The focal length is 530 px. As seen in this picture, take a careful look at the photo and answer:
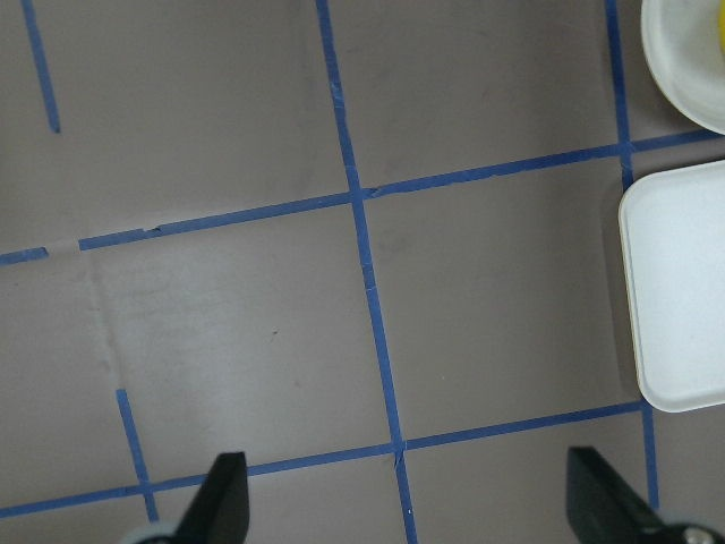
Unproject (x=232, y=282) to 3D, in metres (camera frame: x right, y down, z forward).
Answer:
(-0.119, 0.010, 0.475)

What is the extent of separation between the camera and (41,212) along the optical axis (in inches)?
18.23

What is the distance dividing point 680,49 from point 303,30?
1.039ft

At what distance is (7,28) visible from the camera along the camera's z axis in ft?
1.441

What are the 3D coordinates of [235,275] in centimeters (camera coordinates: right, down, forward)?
(-11.7, 0.4, 47.4)

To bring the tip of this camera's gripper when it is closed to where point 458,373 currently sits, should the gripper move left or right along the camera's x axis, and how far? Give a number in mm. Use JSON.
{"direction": "right", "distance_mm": 75}

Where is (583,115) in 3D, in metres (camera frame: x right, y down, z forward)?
(0.188, -0.135, 0.453)

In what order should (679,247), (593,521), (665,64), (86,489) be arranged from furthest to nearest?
(86,489) > (679,247) > (665,64) > (593,521)

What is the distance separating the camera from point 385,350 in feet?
1.595

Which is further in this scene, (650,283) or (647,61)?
(650,283)

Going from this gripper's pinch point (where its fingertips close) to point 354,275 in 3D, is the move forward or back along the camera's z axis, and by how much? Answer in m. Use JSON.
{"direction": "forward", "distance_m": 0.315}

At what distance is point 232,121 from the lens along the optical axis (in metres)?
0.453

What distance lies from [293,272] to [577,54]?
1.006ft

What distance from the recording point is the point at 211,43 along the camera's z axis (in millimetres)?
442

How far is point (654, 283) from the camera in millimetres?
475

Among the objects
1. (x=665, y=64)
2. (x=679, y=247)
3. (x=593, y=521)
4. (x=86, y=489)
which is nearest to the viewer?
(x=593, y=521)

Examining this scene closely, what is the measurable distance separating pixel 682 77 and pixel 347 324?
1.172 ft

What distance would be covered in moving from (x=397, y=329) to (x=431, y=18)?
269 millimetres

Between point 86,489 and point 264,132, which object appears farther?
point 86,489

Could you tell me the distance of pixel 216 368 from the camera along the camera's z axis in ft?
1.600

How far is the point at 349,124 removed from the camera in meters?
0.454

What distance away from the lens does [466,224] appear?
0.468 meters

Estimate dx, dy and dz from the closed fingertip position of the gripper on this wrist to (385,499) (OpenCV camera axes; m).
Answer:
(0.008, 0.162, 0.350)

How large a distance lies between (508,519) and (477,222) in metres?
0.292

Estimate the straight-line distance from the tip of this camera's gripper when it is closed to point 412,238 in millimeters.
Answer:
323

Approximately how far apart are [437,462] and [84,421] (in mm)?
336

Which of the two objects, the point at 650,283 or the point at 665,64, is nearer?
the point at 665,64
